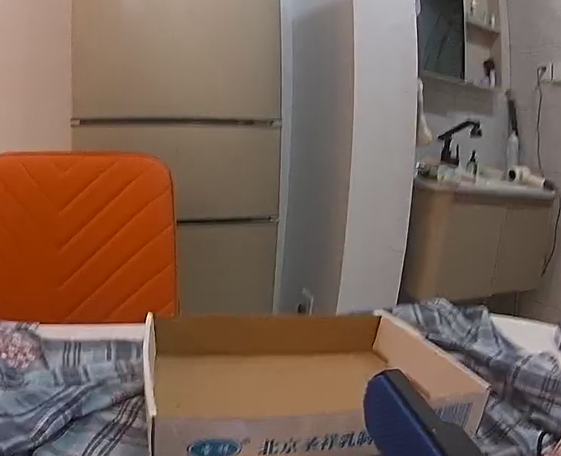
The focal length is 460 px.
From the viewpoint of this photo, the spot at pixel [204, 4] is 102.1 centimeters away.
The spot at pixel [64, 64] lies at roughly 136.4 centimeters from the camera.
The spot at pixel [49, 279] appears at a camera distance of 63.7 centimeters.
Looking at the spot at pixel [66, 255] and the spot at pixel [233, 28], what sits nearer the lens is the spot at pixel [66, 255].
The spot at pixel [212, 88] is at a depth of 107.2 centimeters.
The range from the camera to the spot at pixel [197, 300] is 116.9 centimeters.
